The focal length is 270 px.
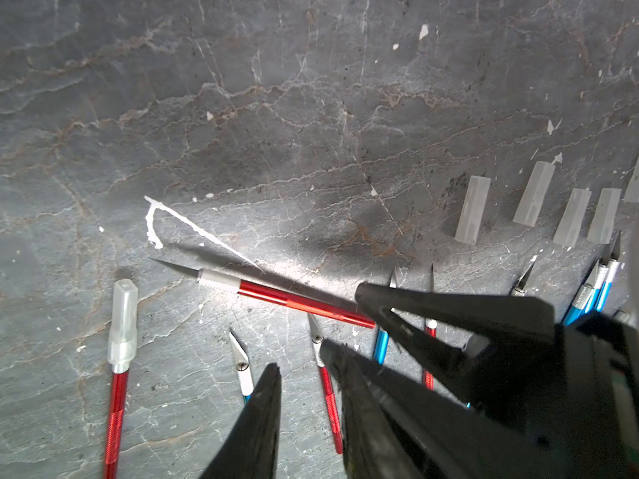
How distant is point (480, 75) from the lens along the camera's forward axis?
0.483 feet

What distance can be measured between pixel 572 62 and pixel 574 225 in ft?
0.346

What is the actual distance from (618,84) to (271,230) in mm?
240

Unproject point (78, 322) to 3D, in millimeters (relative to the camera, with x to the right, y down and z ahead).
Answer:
(-122, 39, 132)

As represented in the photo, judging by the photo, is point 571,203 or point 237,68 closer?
point 237,68

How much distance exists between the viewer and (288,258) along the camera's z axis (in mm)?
153

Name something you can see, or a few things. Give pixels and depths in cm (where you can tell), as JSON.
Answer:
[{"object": "bent white wire", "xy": [198, 229]}, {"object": "dark veined stone floor", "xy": [302, 103], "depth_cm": 12.6}, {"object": "bare-bladed red metal carving knife", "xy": [285, 297], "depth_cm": 15.9}]

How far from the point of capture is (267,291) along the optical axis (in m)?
0.153

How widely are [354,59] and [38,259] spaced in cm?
16.9

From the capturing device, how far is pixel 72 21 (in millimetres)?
93

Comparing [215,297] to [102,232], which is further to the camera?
[215,297]

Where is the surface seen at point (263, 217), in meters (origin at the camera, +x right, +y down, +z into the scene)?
(-0.030, -0.011, 0.140)

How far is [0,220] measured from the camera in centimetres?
10.9

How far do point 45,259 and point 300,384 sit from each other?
0.519 ft

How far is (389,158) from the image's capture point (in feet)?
0.489

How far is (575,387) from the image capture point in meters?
0.081

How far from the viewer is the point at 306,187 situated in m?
0.141

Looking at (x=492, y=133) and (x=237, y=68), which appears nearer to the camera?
(x=237, y=68)
